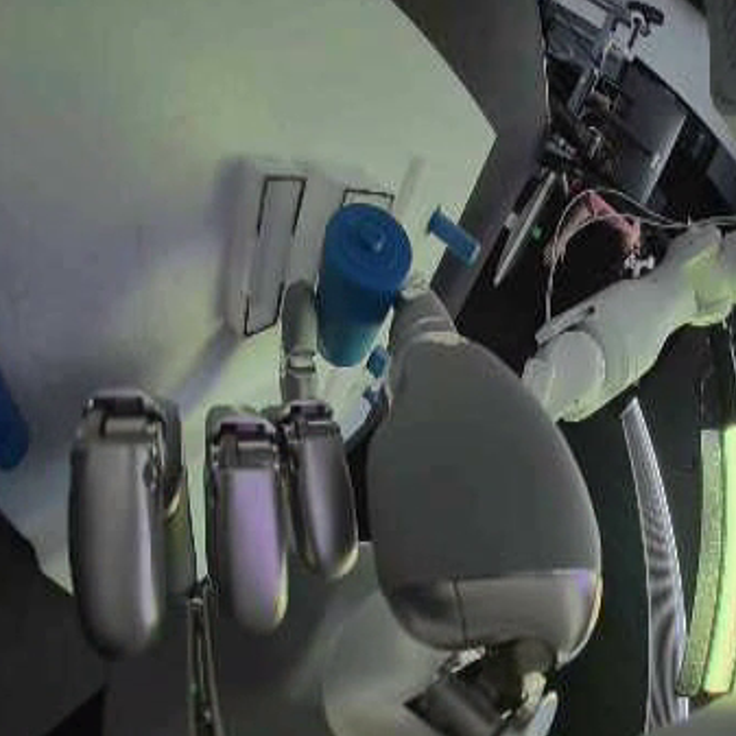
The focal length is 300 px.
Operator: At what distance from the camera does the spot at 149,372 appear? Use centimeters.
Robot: 9.4 centimeters
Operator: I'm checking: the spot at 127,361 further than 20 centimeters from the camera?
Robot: no
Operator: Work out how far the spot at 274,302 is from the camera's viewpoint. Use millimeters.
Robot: 118 millimeters
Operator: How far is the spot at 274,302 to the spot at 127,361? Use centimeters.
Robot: 6.1 centimeters
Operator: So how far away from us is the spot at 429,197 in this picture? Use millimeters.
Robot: 208 millimeters
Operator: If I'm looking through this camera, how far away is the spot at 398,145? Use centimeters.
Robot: 14.5 centimeters
